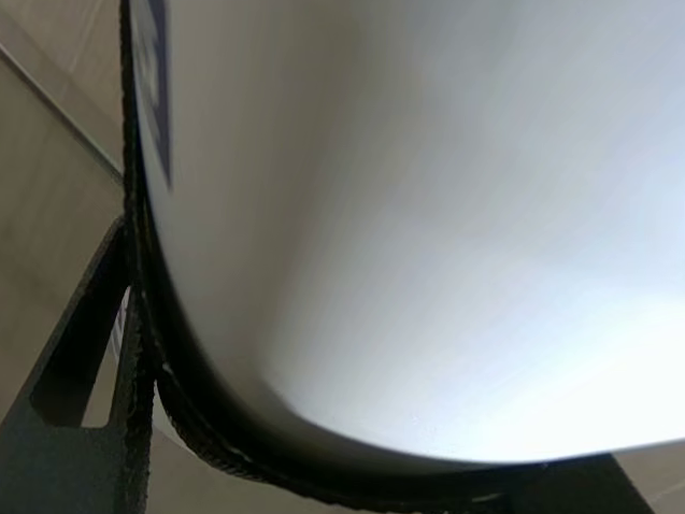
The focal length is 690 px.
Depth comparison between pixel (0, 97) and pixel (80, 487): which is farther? Pixel (0, 97) is further away.
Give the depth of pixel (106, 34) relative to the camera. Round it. I'd say 60 cm.
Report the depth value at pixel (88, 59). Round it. 62 cm or so.
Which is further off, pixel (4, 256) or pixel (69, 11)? That's pixel (4, 256).
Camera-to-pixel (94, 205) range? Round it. The depth is 65 cm.
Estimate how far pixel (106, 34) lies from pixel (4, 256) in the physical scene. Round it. It's about 29 cm.
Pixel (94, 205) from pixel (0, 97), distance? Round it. It comes to 16 cm.
